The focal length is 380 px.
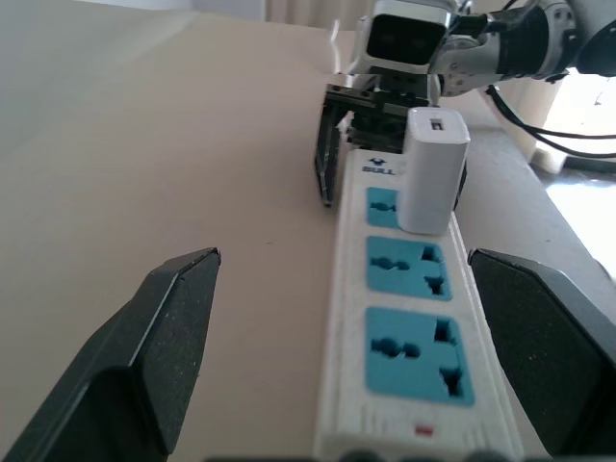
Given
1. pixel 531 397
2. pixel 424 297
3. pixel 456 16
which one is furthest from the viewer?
pixel 456 16

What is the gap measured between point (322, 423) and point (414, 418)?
2.7 cm

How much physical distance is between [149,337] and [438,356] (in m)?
0.098

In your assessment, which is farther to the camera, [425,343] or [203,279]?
[425,343]

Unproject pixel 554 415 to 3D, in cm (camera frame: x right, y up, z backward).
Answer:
(4.5, -3.3, -6.8)

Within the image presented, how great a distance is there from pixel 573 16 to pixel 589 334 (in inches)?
13.15

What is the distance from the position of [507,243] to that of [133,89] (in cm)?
35.5

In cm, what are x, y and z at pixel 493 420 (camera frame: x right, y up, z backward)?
(5.5, -5.6, -11.1)

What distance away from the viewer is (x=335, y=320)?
139 mm

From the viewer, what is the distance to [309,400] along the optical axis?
0.149 m

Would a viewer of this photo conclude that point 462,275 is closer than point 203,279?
No

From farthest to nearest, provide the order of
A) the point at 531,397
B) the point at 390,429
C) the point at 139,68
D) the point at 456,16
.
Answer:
the point at 139,68, the point at 456,16, the point at 390,429, the point at 531,397

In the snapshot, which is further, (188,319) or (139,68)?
(139,68)

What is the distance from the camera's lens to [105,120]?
0.311 m

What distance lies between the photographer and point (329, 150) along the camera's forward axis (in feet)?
0.796

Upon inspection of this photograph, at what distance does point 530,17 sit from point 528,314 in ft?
1.040

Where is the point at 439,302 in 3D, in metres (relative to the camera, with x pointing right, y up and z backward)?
(0.051, -0.027, -0.145)

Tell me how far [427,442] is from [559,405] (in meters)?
0.051

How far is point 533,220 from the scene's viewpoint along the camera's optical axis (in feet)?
0.832

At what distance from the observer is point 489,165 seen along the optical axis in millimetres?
310

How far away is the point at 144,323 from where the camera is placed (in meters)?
0.065

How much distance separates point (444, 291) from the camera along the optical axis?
15.0 centimetres

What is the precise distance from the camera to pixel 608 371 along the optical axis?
5.8cm
